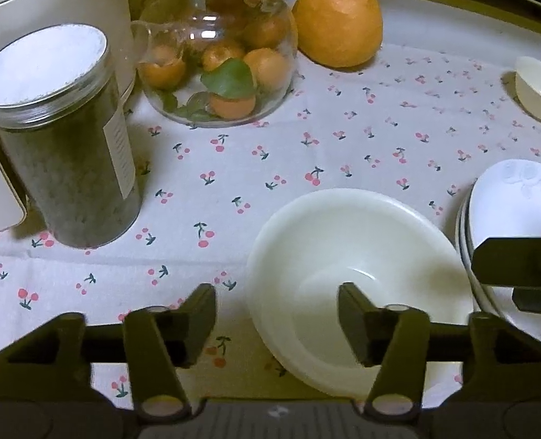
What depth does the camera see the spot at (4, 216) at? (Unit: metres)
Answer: around 0.194 metres
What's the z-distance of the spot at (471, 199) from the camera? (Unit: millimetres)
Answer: around 234 millimetres
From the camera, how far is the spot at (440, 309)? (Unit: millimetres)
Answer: around 190 millimetres
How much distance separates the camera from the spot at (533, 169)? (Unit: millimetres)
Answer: around 266 millimetres
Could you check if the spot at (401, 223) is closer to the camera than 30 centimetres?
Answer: yes
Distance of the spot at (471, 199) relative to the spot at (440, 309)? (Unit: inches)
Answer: around 3.4 inches
